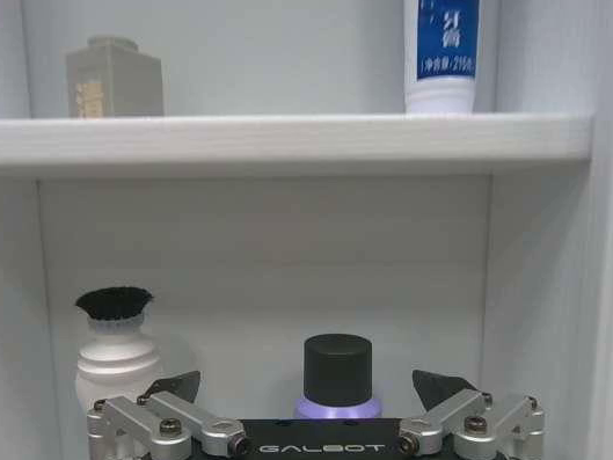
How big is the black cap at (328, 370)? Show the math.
Physical size: about 3.2 cm
Opposite edges: (304, 370), (371, 370)
Apparent size = 371 - 304 = 67 px
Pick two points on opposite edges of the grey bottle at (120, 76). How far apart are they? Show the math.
Physical size: about 4.5 cm
Opposite edges: (66, 78), (162, 75)
Apparent size = sqrt((162 - 66)^2 + (78 - 75)^2) = 96 px
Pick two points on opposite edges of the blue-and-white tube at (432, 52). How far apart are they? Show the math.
Physical size: about 3.3 cm
Opposite edges: (406, 52), (478, 52)
Apparent size = 478 - 406 = 72 px
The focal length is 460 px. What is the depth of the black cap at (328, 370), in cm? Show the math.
Depth = focal length * physical size / apparent size = 460 * 3.2 / 67 = 22.0 cm
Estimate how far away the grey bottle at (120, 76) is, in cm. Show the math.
Depth = focal length * physical size / apparent size = 460 * 4.5 / 96 = 21.6 cm
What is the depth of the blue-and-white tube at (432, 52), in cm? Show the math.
Depth = focal length * physical size / apparent size = 460 * 3.3 / 72 = 21.1 cm
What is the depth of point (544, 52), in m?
0.202
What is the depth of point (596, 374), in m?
0.166
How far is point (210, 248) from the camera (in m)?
0.274
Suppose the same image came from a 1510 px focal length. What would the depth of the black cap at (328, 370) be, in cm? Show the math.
Depth = focal length * physical size / apparent size = 1510 * 3.2 / 67 = 72.1 cm
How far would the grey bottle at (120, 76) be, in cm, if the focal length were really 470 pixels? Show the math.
Depth = focal length * physical size / apparent size = 470 * 4.5 / 96 = 22.0 cm
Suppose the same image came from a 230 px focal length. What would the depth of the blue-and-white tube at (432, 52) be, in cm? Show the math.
Depth = focal length * physical size / apparent size = 230 * 3.3 / 72 = 10.5 cm
